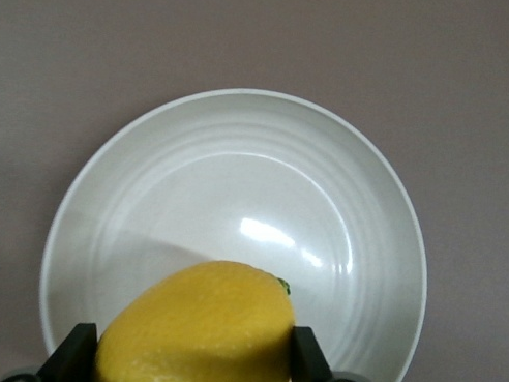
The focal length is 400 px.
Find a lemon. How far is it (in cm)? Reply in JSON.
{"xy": [191, 363], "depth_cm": 12.4}
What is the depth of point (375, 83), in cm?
24.3
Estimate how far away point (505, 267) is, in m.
0.256
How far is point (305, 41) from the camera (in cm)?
23.5
